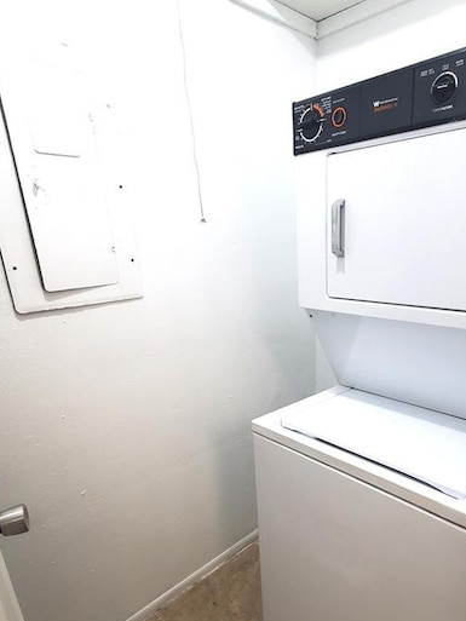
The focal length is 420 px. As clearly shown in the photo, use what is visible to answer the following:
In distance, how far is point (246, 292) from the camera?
177 cm

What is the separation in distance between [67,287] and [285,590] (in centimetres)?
112

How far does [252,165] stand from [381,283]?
922 mm

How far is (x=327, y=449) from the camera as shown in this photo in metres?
0.97

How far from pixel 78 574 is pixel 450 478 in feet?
4.27

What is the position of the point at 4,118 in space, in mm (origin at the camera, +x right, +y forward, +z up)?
(-562, 1222, 466)

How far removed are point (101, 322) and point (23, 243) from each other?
30cm

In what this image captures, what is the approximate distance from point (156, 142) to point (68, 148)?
0.30 meters

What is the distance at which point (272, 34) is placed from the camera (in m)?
1.78

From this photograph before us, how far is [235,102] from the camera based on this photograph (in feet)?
5.55

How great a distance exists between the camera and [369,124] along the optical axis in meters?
1.02

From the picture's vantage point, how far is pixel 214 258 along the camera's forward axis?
5.48ft

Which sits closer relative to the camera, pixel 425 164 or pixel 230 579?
pixel 425 164

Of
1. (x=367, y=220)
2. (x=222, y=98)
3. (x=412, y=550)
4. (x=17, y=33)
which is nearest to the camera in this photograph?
(x=412, y=550)

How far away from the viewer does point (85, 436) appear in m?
1.41

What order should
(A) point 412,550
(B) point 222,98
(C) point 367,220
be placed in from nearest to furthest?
(A) point 412,550 → (C) point 367,220 → (B) point 222,98

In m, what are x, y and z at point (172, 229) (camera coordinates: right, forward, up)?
(-0.20, 1.55, 0.26)

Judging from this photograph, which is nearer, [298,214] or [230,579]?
[298,214]

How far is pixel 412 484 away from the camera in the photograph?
2.64 ft

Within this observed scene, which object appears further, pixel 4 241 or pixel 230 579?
pixel 230 579

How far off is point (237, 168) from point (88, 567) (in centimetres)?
156

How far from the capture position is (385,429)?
1.05 meters

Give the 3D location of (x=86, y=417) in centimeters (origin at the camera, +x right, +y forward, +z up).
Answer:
(-47, 141, -36)
